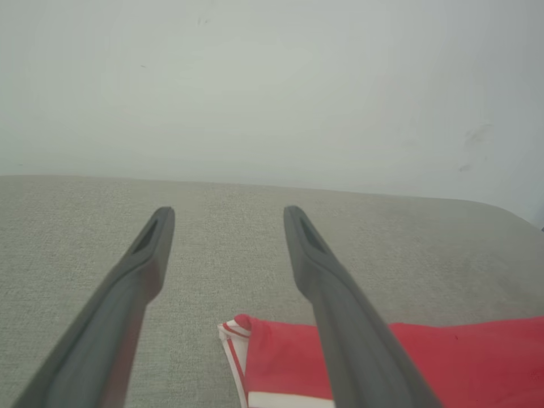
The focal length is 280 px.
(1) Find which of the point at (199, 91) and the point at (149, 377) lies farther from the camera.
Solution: the point at (199, 91)
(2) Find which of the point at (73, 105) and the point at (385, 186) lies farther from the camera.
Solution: the point at (385, 186)
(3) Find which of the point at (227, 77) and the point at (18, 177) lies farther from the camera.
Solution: the point at (227, 77)
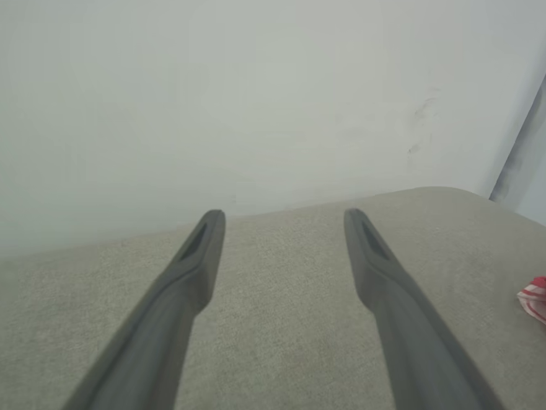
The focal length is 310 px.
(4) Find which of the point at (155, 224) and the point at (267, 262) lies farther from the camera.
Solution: the point at (155, 224)
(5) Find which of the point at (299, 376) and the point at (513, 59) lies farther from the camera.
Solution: the point at (513, 59)
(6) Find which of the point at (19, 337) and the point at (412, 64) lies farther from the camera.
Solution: the point at (412, 64)
